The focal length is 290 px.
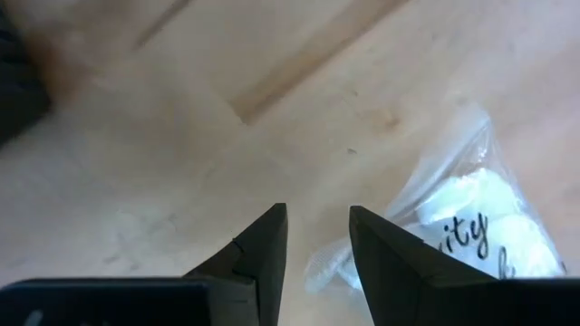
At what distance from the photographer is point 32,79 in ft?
0.305

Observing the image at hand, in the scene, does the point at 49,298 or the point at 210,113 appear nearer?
the point at 49,298

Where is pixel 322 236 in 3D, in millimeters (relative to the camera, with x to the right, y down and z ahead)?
(13, 32, 131)

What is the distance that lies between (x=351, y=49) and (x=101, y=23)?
84 mm

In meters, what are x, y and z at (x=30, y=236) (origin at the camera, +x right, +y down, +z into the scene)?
(-0.103, 0.028, 0.114)

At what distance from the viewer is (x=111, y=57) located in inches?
3.83

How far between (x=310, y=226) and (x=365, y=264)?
0.136ft

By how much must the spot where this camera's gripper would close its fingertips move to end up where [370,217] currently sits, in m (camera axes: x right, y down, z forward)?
(0.015, -0.002, -0.016)

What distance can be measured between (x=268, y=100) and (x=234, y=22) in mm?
29

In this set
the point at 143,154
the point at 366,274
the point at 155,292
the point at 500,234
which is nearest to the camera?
the point at 155,292

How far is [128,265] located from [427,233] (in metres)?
0.133

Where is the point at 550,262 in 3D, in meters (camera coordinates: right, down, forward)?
(0.132, 0.049, 0.148)

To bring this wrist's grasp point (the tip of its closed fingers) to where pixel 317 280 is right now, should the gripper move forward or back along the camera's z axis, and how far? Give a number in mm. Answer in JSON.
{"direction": "forward", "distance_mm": 29}

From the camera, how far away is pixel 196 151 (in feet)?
0.365

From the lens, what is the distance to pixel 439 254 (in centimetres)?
6.9

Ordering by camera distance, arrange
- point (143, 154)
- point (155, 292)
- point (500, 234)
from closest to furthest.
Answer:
point (155, 292) < point (143, 154) < point (500, 234)

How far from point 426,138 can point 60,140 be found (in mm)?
140

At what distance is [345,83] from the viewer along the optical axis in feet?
0.361

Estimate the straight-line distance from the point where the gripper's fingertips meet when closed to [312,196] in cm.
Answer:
1.5

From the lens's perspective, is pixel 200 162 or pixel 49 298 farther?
pixel 200 162

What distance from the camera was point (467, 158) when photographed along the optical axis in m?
0.126

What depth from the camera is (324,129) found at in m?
0.115

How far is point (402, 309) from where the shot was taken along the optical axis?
6.7cm

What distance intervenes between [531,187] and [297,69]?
12.3cm

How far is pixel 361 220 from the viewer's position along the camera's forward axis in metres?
0.092

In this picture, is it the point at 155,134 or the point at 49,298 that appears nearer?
the point at 49,298

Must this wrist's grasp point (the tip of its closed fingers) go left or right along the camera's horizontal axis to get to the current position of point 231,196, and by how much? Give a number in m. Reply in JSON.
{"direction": "left", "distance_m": 0.035}
